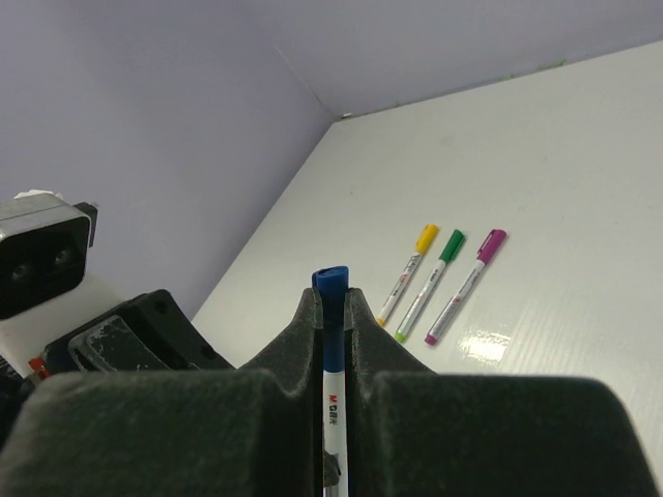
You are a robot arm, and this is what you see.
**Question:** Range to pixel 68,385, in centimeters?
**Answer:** 3.4 cm

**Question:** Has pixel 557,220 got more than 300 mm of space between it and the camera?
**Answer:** yes

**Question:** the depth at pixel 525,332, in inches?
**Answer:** 13.6 in

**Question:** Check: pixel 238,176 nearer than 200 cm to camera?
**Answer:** yes

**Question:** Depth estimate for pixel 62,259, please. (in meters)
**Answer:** 0.175 m

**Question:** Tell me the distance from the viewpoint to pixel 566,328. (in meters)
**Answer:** 0.327 m

